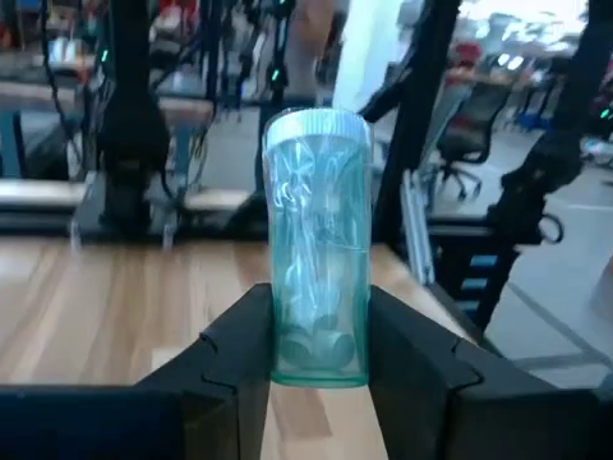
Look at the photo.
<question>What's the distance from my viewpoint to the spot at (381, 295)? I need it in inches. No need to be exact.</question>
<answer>4 in</answer>
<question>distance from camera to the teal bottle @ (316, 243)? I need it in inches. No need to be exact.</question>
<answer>4 in</answer>
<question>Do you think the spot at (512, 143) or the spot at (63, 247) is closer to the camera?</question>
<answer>the spot at (63, 247)</answer>
